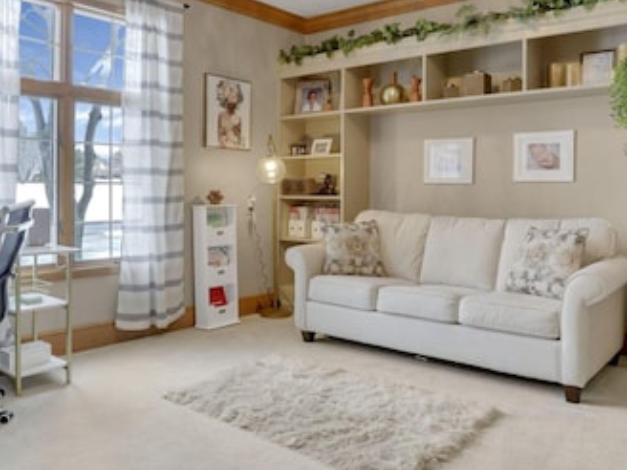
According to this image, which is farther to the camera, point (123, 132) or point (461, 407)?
point (123, 132)

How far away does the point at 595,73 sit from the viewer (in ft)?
12.8

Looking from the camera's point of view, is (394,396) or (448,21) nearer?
(394,396)

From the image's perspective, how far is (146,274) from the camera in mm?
4359

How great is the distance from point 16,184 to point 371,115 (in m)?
2.95

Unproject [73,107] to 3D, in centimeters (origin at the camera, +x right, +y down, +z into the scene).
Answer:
(-166, -89, 410)

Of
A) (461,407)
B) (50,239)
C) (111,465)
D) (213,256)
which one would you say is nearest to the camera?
(111,465)

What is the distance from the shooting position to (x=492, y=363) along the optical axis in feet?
11.5

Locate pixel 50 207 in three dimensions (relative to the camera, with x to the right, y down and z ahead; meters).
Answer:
(-1.76, -0.19, 4.03)

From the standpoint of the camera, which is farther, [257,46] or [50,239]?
[257,46]

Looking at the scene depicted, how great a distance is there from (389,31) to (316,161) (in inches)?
57.0

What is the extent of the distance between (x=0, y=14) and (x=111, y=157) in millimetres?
1195

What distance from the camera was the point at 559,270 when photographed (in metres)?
3.52

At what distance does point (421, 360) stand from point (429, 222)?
44.2 inches

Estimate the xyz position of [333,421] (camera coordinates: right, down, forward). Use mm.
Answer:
(101, 889, 2899)

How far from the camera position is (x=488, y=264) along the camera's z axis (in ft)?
13.5

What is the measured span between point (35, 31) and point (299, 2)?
2192mm

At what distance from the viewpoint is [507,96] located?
4.17m

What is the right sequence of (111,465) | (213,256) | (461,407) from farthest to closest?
(213,256) → (461,407) → (111,465)

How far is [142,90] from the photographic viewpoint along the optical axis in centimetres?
427

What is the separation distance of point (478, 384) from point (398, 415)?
752 millimetres

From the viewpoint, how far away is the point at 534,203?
439 centimetres

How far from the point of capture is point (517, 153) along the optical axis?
4423mm
